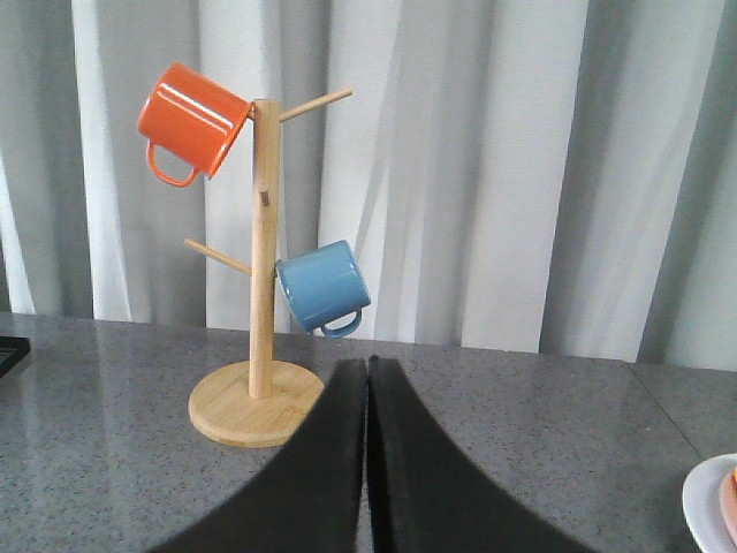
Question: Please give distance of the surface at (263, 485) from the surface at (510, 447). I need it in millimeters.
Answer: 504

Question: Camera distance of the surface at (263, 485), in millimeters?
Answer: 69

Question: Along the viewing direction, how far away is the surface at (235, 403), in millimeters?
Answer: 540

